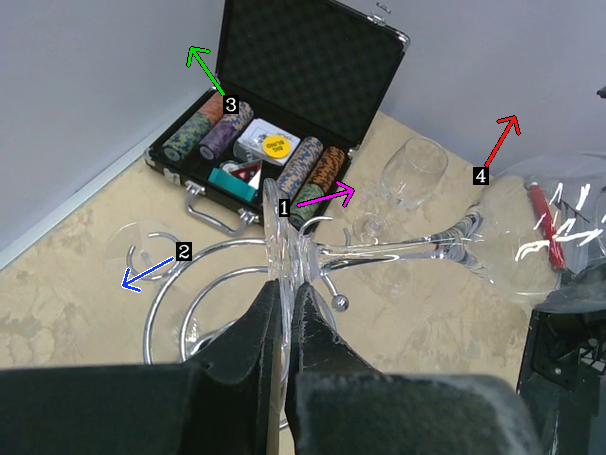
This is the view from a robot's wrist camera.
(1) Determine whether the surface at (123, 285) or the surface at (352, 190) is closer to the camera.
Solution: surface at (123, 285)
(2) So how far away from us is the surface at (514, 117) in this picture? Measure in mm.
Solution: 703
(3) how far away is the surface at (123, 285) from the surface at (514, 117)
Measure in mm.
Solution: 741
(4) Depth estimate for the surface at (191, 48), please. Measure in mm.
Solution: 645
